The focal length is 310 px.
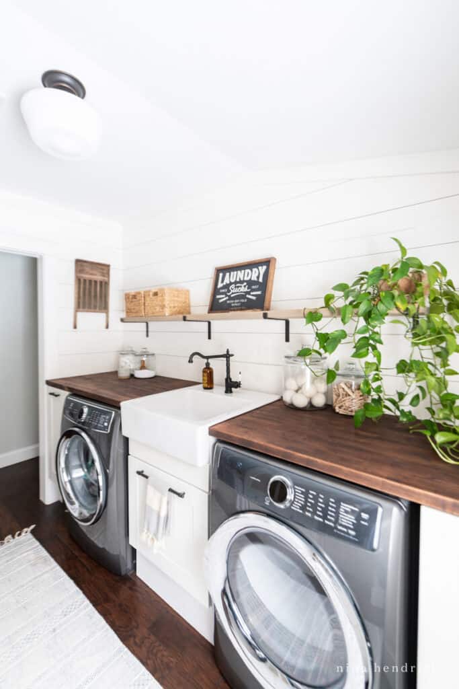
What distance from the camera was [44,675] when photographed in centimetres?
125

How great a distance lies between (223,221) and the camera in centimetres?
207

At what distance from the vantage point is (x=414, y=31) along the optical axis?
851 mm

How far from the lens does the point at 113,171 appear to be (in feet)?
6.20

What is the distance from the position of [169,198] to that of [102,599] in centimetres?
249

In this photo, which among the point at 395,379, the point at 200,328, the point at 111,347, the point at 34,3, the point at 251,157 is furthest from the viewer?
the point at 111,347

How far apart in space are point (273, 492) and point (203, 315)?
1145mm

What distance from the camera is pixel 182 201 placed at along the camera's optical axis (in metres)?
2.32

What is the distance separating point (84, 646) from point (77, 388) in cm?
127

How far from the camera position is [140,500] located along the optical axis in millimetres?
1592

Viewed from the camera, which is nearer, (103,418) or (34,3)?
(34,3)

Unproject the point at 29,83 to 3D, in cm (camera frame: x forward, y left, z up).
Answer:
(120, 77, 100)

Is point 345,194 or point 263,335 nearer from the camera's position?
point 345,194

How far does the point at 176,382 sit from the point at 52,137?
4.99 ft

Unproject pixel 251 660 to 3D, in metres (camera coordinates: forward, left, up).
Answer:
(1.06, -0.07, -1.08)

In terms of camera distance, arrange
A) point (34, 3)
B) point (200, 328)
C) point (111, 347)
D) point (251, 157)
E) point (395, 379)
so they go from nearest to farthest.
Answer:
point (34, 3)
point (395, 379)
point (251, 157)
point (200, 328)
point (111, 347)

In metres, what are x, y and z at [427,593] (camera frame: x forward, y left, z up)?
(0.76, -0.48, -0.61)

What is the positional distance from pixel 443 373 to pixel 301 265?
923mm

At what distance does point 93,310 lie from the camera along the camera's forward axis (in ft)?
8.70

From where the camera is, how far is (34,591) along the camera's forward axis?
1.65 meters

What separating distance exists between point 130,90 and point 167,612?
2.35m

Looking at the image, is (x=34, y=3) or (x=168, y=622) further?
(x=168, y=622)

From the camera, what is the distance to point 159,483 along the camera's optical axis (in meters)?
1.46
